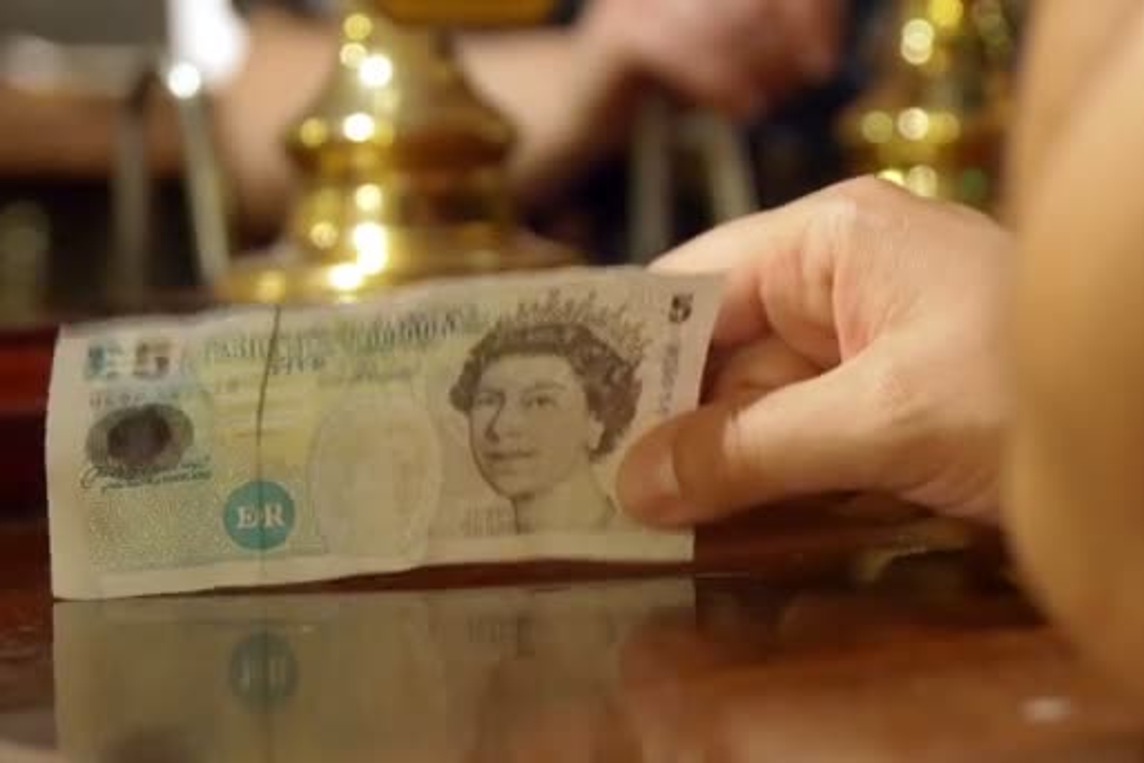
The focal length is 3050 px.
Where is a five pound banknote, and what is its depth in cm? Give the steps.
Position in the image: (369, 429)
Edge pixels: (47, 476), (696, 375)
Size in the image = √((696 - 47)² + (476 - 375)²) = 657 px
Actual size ≈ 13.3 cm
Distance from the camera = focal length · actual size / size in the image = 3050 · 13.3 / 657 = 61.7 cm
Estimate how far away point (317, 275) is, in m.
0.81
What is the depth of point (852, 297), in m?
0.61
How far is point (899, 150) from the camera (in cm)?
98.0
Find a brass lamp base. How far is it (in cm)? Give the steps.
Position in the image: (369, 277)
Edge pixels: (217, 291), (569, 250)
Size in the image = √((569 - 217)² + (291 - 250)²) = 354 px
Actual size ≈ 9.5 cm
Distance from the camera = focal length · actual size / size in the image = 3050 · 9.5 / 354 = 81.9 cm
